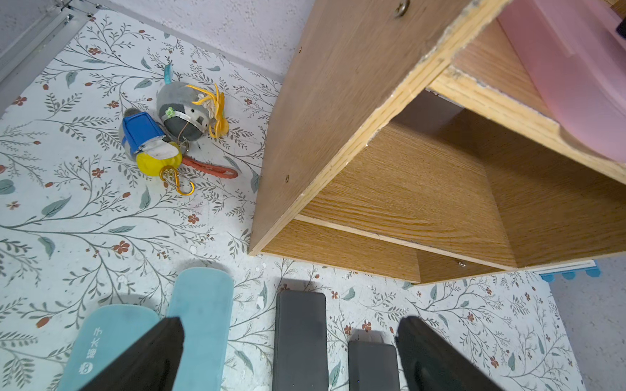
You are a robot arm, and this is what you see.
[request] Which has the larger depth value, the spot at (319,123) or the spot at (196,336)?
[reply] The spot at (196,336)
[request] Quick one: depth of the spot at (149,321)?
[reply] About 25.7 centimetres
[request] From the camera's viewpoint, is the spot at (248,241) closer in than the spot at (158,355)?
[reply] Nope
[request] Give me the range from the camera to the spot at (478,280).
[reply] About 52.5 centimetres
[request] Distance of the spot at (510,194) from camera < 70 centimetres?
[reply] Yep
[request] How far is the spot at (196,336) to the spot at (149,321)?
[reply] About 5.4 centimetres
